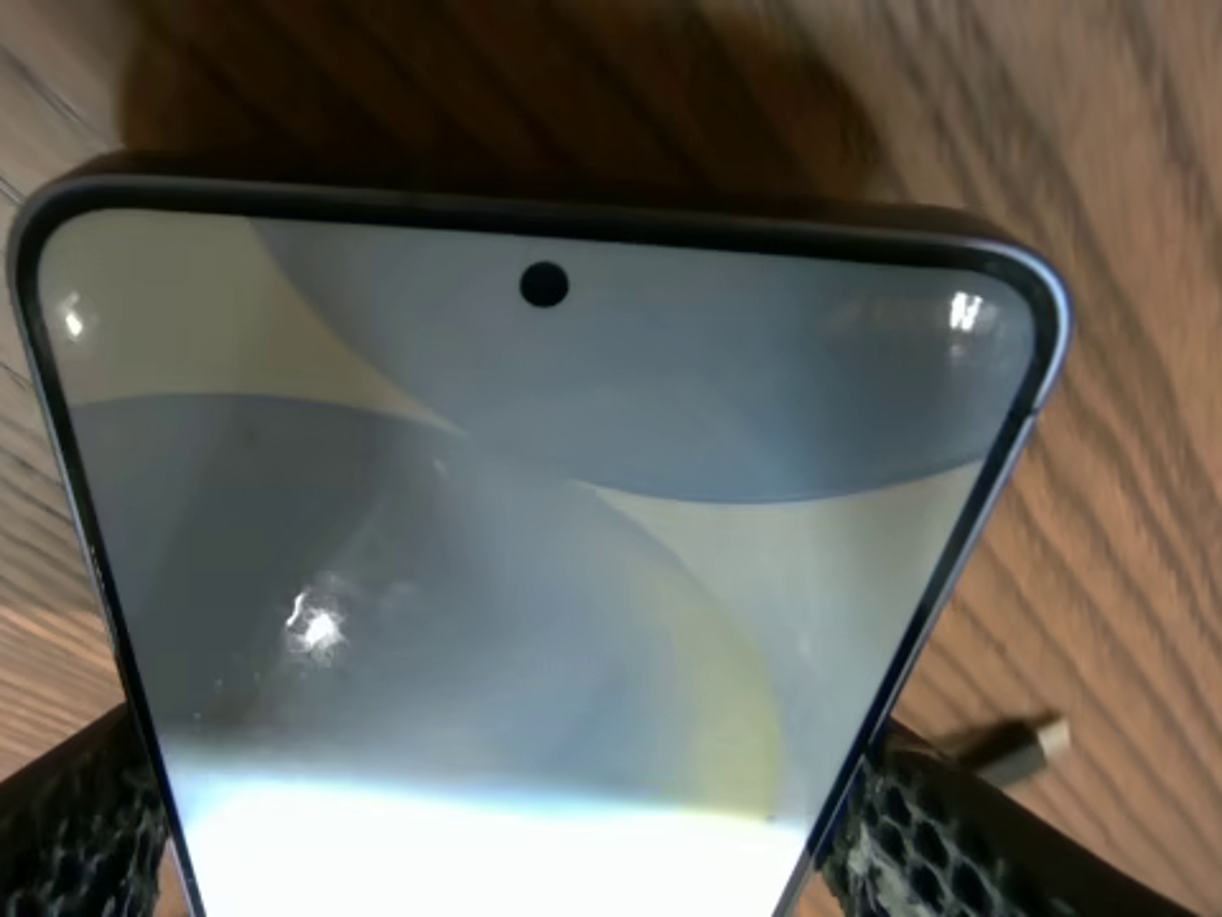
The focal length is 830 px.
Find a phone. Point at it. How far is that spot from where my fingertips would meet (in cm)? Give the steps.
Where the fingertips would meet: pixel (507, 753), depth: about 9.5 cm
Phone: pixel (533, 469), depth: about 6.5 cm
Ahead = object depth - fingertip depth = 6.5 - 9.5 = -3.0 cm
Right of the fingertips: about 0.2 cm
Down from the fingertips: about -3.3 cm
Total distance = sqrt(ahead^2 + right^2 + down^2) = sqrt((-3.0)^2 + 0.2^2 + (-3.3)^2) = 4.5 cm
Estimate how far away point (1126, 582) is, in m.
0.130
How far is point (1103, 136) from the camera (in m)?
0.075
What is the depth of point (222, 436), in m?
0.064
